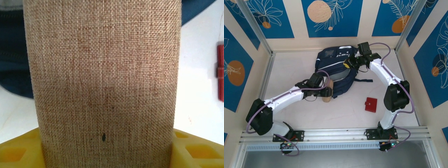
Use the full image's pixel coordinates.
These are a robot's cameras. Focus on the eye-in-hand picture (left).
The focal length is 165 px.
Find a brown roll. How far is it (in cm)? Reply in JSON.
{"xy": [103, 68], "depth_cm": 6.3}
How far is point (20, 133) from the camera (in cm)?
16.6
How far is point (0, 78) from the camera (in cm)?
10.9
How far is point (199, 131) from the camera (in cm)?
28.0
